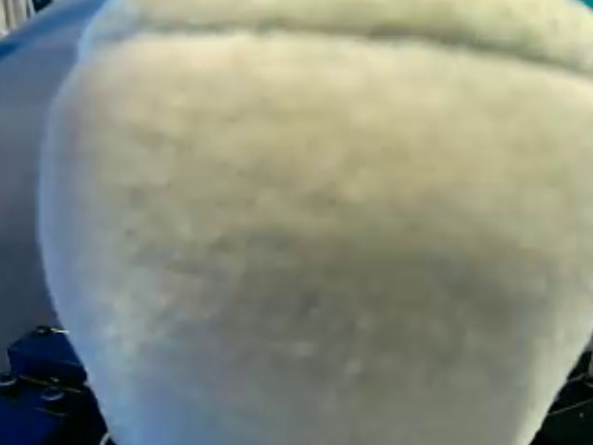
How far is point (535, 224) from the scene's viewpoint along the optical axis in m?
0.037

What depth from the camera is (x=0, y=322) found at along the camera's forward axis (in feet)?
0.413

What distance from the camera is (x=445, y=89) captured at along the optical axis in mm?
36

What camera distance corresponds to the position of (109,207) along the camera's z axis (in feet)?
0.138

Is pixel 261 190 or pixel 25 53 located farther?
pixel 25 53

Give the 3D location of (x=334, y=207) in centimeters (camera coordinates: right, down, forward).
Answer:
(0.4, -0.1, 3.8)

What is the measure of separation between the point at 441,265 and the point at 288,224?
16mm

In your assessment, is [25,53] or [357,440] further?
[25,53]

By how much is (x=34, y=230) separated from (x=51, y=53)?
26.6 centimetres

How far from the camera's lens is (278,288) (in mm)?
41

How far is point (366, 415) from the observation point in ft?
0.147

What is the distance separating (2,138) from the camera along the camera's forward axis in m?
0.216

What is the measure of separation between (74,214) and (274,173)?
27 millimetres

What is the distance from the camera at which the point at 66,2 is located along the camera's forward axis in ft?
1.564

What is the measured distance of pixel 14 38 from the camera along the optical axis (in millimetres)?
374

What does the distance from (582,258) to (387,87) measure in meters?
0.031

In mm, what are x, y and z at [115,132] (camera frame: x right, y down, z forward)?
(-20, -9, 39)

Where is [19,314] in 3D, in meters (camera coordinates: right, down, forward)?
(-0.112, 0.042, 0.130)
